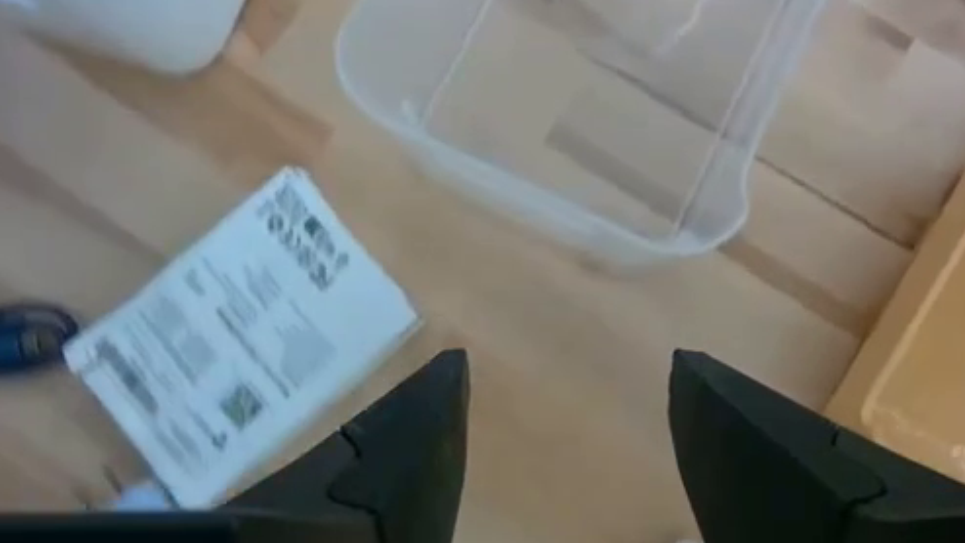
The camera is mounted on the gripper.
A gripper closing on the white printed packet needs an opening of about 110 mm.
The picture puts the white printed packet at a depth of 241 mm.
